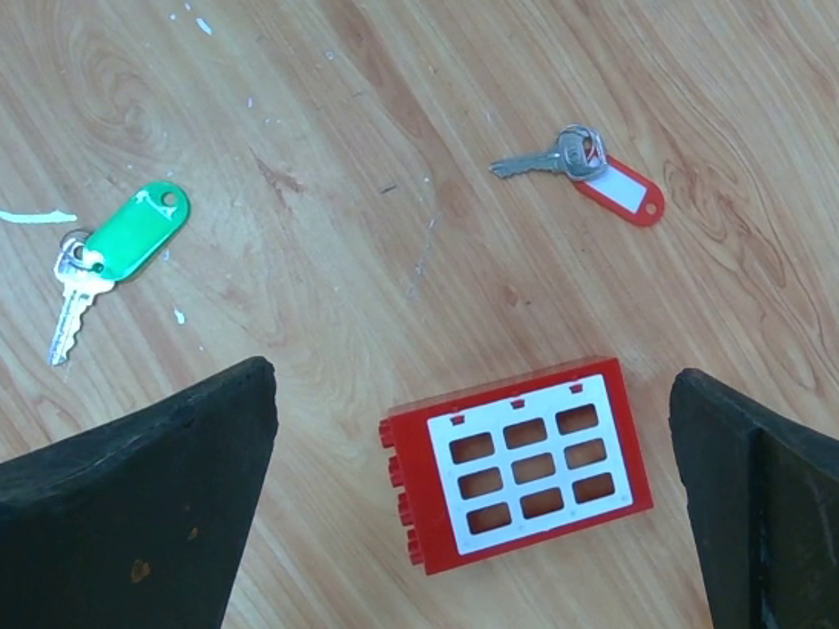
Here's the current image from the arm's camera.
Is it wrong to say the green-headed key seen at <137, 232> isn't to the left of the red block seen at <516, 467>?
yes

Which way should I slide the picture under the crop box to centre the green-headed key seen at <137, 232>, left or right?
right

Rejecting the object shown higher in the frame, which of the green-headed key seen at <137, 232> or the red block seen at <516, 467> would be chosen?
the red block

Does a band rising from the image's bottom edge touch the red block seen at <516, 467> before it touches the green-headed key seen at <137, 232>?
yes

